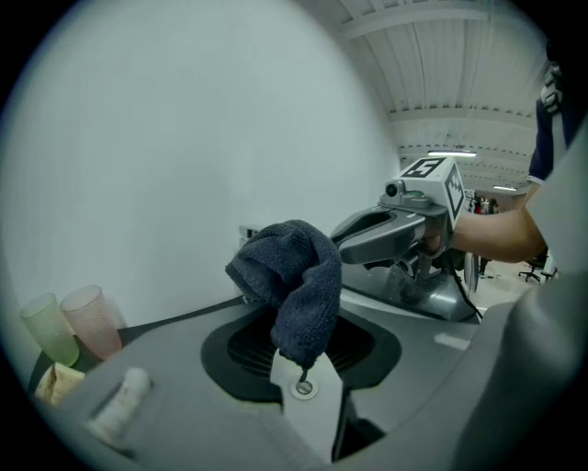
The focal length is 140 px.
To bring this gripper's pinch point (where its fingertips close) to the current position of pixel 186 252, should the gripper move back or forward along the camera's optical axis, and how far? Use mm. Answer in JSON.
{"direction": "forward", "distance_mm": 111}

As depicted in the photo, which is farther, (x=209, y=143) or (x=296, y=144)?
(x=296, y=144)

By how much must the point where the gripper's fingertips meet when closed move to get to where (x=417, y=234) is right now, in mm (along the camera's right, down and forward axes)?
(120, -53, 7)

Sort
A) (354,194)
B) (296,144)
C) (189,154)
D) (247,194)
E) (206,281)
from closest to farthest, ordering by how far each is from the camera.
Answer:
(189,154), (206,281), (247,194), (296,144), (354,194)

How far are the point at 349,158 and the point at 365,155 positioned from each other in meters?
0.29

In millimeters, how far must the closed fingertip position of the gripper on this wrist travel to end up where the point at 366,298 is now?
293

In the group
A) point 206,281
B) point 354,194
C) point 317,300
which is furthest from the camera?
point 354,194

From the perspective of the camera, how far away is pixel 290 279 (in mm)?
76

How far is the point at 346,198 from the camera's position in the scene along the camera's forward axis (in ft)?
2.11

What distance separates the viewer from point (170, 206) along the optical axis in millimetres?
194

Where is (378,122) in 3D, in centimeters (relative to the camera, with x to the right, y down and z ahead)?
(87.7, -117.4, 110.3)

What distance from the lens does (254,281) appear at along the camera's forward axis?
0.08 metres

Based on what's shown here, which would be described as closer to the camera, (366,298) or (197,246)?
(197,246)

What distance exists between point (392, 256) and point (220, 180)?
312 millimetres

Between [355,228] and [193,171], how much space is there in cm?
29.3

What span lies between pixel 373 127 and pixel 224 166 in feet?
4.52

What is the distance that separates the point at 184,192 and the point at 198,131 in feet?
0.42

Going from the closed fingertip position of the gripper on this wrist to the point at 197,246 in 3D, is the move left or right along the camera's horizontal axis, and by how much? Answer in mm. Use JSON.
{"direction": "left", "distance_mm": 196}

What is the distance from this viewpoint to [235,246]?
29.0 cm

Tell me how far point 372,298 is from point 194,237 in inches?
16.99

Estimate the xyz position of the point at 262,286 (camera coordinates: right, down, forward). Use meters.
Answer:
(-0.019, 0.031, 0.078)

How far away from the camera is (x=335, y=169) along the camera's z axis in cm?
55.4

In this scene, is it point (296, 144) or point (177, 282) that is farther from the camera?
point (296, 144)

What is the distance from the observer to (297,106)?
1.209ft

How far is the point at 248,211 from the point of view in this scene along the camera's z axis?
12.05 inches

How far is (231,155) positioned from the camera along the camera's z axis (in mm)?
261

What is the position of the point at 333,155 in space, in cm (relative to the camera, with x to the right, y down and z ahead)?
(16.6, -33.6, 53.5)
